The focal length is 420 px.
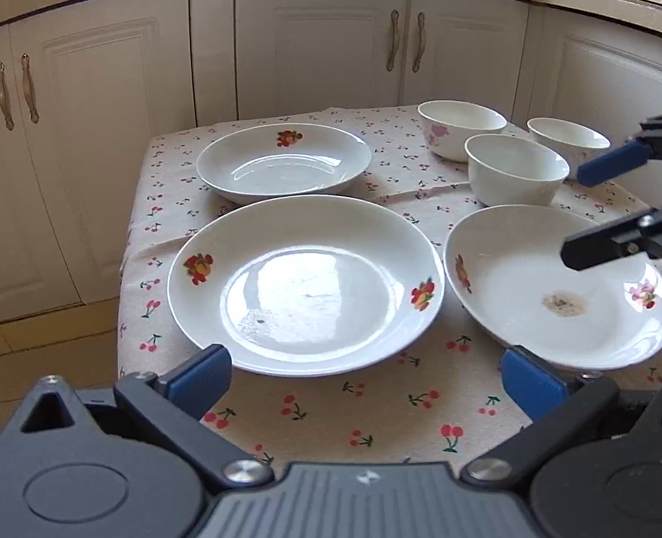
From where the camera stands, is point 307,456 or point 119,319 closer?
point 307,456

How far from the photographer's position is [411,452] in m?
0.196

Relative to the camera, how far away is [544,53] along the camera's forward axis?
2.838 ft

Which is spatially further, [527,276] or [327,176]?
[327,176]

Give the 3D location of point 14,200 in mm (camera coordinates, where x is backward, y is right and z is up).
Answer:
(-698, -689, 134)

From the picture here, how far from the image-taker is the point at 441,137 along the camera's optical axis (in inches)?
17.69

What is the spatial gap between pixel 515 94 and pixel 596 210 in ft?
2.559

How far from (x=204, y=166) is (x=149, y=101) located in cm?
44.4

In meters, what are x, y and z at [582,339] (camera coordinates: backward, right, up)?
(-0.241, 0.168, -0.050)

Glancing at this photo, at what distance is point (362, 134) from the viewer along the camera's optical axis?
0.533 meters

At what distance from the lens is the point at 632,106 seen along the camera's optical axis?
67.8cm

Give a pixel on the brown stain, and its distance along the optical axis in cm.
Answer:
(564, 304), 26.9 cm

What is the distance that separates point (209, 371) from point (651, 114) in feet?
3.099

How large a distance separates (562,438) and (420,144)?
49.6 centimetres

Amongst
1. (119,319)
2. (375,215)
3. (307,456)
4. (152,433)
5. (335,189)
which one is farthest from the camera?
(335,189)

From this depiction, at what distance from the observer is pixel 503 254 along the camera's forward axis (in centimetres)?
31.2

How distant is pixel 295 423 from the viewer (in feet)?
0.701

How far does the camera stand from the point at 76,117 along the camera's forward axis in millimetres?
669
